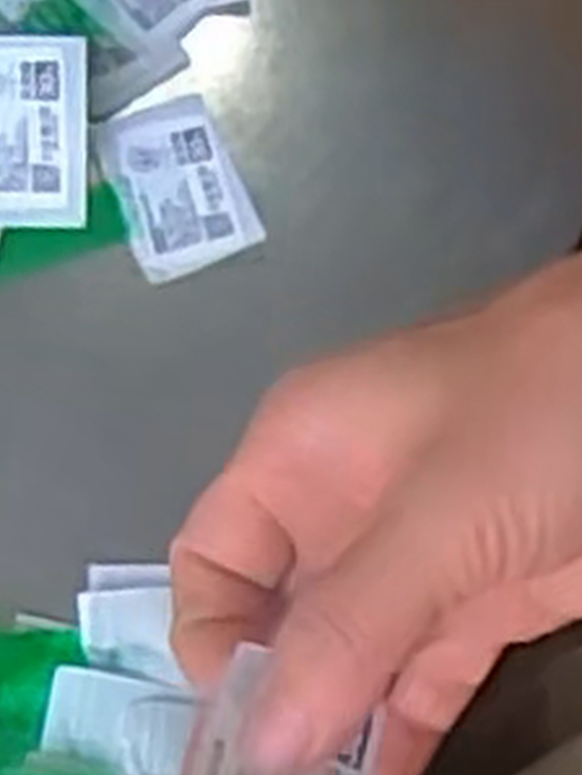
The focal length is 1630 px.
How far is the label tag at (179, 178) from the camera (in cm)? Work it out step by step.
Edge pixels: (141, 110), (209, 267)
Actual size ≈ 5.4 cm
Size in pixels = √((209 − 141)² + (267 − 110)²) = 171 px
Distance = focal length × actual size / size in pixels = 1630 × 5.4 / 171 = 51.5 cm
